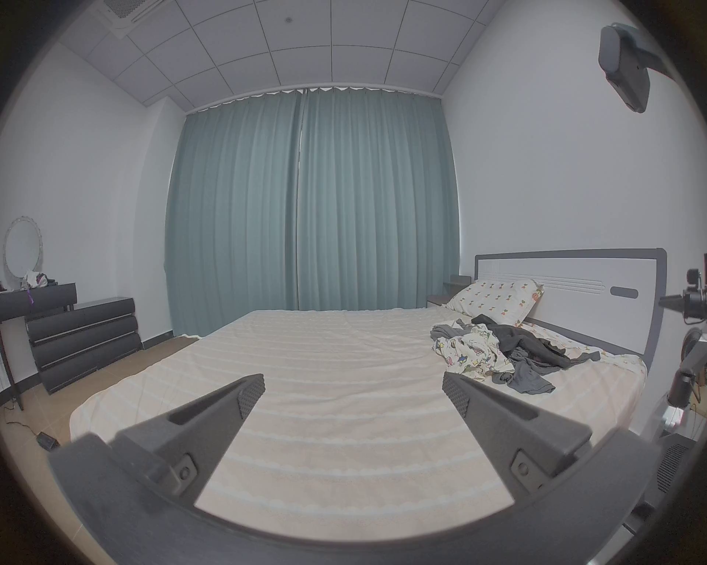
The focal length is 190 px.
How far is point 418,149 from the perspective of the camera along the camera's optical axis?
1.74 metres

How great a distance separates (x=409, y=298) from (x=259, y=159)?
2.11 metres

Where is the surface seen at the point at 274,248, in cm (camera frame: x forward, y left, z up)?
(172.3, 74.1, 32.3)

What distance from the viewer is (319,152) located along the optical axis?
1680 mm

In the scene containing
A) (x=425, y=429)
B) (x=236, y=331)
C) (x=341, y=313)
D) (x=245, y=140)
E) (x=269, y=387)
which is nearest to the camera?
(x=425, y=429)

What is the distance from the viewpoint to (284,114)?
1612 mm

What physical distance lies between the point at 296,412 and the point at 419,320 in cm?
98.3

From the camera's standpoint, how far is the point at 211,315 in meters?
1.76

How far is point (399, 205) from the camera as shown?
1776 mm

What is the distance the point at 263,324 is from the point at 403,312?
1016mm

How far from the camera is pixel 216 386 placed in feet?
1.57

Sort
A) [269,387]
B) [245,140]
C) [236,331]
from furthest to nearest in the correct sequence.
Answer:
[245,140] → [236,331] → [269,387]

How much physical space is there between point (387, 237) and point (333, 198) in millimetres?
641

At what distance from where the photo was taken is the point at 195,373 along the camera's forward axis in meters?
0.52

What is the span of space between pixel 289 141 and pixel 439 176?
1.61m

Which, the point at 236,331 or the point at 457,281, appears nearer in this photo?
the point at 236,331

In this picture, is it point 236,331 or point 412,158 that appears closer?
point 236,331

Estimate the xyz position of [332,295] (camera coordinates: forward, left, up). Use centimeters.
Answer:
(179.7, 18.4, -12.5)

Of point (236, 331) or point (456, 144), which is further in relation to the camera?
point (456, 144)

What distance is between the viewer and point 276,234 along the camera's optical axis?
171.5cm

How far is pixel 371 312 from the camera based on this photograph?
4.774 feet

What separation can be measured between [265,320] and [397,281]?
122.2 centimetres

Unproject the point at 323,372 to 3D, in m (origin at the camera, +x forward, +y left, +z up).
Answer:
(0.617, 0.100, -0.311)
